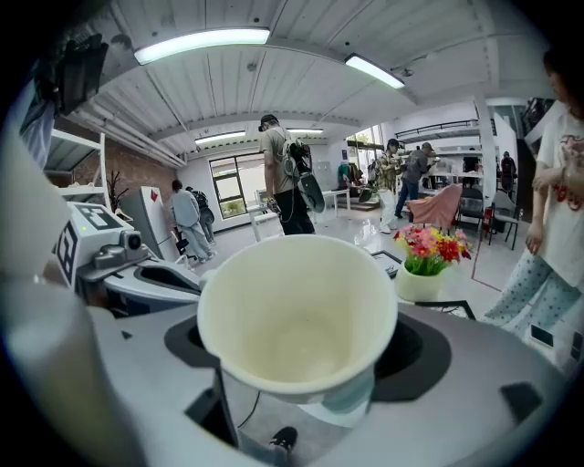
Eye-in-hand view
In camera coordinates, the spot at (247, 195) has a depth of 4.62 m.
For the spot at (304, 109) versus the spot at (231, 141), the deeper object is the spot at (231, 141).
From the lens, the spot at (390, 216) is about 2.13 m away.
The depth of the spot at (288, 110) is 2.63 m.
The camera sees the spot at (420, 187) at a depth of 2.31 m.
